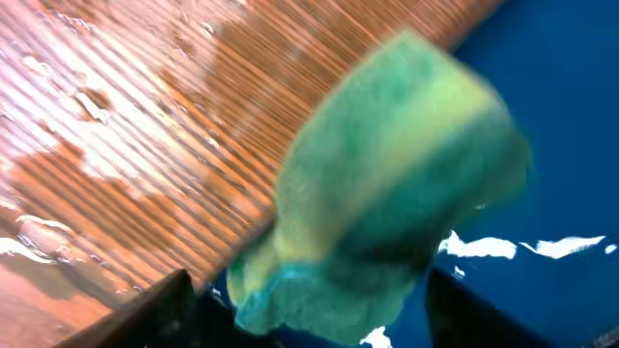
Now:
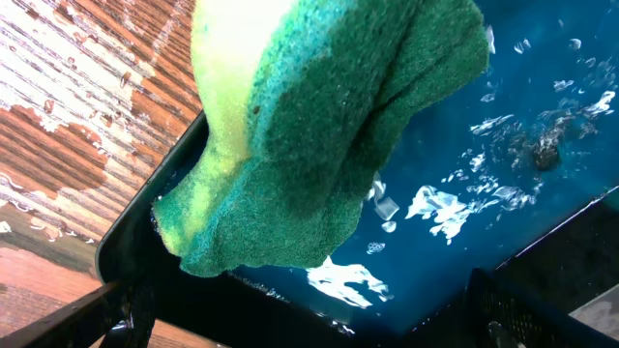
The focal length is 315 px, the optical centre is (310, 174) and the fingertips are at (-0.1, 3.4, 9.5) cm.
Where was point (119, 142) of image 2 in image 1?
[190, 212]
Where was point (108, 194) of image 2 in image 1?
[172, 255]
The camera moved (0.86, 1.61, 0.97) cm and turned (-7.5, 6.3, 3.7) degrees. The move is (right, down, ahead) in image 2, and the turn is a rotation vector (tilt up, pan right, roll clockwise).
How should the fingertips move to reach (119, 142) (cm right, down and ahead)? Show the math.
In image 1: (190, 212)
Lens distortion: small
Without the rotation = (190, 212) rotated by (7.5, -6.3, -3.7) degrees = (151, 181)
Parallax in y = 181 - 142 = 39 px
Pixels from centre = 181 - 174 = 7 px
Depth = (focal length * move down - pixels from centre * move ahead) / parallax = (315 * 1.61 - 7 * 0.97) / 39 = (507.15 - 6.79) / 39 = 500.36 / 39 = 12.8 cm
Right of the camera = (x - centre x) * depth / focal length = (119 - 310) * 12.8 / 315 = -7.8 cm
Down from the camera = (y - centre y) * depth / focal length = (142 - 174) * 12.8 / 315 = -1.3 cm
From the fingertips = (right, down, depth) - fingertips = (-7.8, -1.3, 12.8) - (-0.1, 3.4, 9.5) = (-7.7, -4.7, 3.3) cm
Between the fingers? no
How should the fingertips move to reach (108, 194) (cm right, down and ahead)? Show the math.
In image 1: (172, 255)
Lens distortion: small
Without the rotation = (172, 255) rotated by (7.5, -6.3, -3.7) degrees = (137, 225)
Parallax in y = 225 - 194 = 31 px
Pixels from centre = 225 - 174 = 51 px
Depth = (focal length * move down - pixels from centre * move ahead) / parallax = (315 * 1.61 - 51 * 0.97) / 31 = (507.15 - 49.47) / 31 = 457.68 / 31 = 14.8 cm
Right of the camera = (x - centre x) * depth / focal length = (108 - 310) * 14.8 / 315 = -9.5 cm
Down from the camera = (y - centre y) * depth / focal length = (194 - 174) * 14.8 / 315 = 0.9 cm
From the fingertips = (right, down, depth) - fingertips = (-9.5, 0.9, 14.8) - (-0.1, 3.4, 9.5) = (-9.4, -2.5, 5.3) cm
Between the fingers? no
